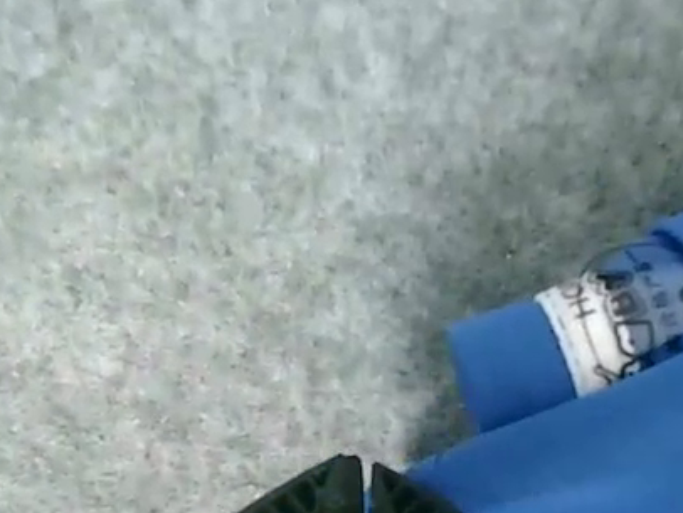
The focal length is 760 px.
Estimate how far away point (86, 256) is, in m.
0.137
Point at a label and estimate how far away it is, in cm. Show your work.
Location: (626, 315)
Edge pixels: (592, 262), (652, 358)
Size in the image = sqrt((652 - 592)^2 + (358 - 262)^2) = 113 px
Real size: about 1.9 cm
Distance = focal length * real size / size in the image = 760 * 1.9 / 113 = 12.8 cm
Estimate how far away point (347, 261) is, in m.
0.136
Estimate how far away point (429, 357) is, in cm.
14.1
